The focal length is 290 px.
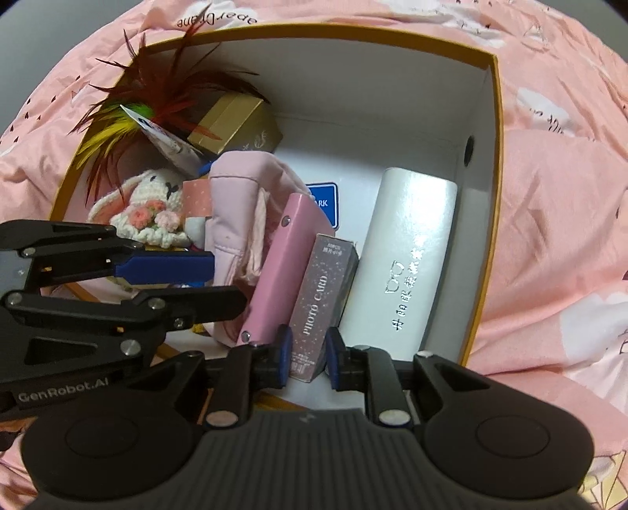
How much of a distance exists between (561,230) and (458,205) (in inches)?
3.48

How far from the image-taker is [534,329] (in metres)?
0.151

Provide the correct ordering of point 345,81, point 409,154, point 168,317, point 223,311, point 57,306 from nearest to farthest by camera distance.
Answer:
point 57,306, point 168,317, point 223,311, point 345,81, point 409,154

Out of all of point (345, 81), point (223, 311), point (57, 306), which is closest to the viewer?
point (57, 306)

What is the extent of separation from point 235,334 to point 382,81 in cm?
20.1

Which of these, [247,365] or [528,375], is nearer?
[247,365]

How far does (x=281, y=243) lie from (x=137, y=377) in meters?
0.107

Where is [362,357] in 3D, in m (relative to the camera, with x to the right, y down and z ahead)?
(0.019, 0.033, 0.099)

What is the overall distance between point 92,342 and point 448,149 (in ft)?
0.875

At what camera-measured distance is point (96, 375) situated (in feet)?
0.225

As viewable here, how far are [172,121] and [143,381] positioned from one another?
0.734 ft

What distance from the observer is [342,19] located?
30.3 cm

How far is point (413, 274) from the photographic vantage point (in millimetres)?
187

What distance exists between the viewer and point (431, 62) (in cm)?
14.6

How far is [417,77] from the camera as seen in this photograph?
0.164 meters

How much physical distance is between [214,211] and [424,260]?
0.135m

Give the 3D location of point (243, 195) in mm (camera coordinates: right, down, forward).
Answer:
(-36, -38, 156)

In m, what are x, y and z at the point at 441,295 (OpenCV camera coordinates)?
(0.086, 0.020, 0.177)

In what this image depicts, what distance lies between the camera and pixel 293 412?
0.190 feet

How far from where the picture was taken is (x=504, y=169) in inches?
7.61

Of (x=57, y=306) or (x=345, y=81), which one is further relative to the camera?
(x=345, y=81)

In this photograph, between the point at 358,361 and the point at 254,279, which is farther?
the point at 254,279

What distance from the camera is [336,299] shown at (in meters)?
0.175
